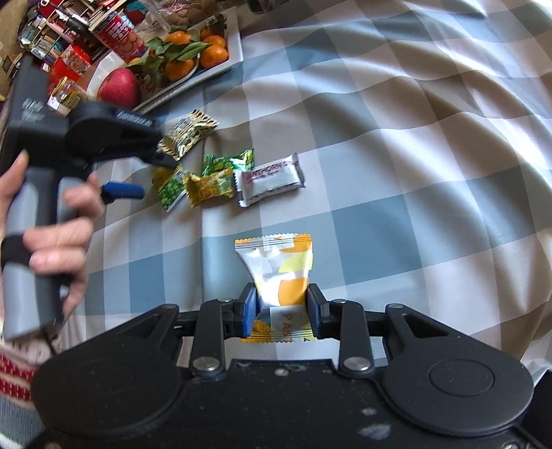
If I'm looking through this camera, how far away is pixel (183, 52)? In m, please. about 0.260 meters
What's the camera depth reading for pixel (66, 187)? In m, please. about 0.132 meters
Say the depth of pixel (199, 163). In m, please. about 0.272 meters
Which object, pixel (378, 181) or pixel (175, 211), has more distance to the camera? pixel (175, 211)
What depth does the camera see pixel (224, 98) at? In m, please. about 0.289 meters
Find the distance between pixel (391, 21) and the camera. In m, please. about 0.226 meters
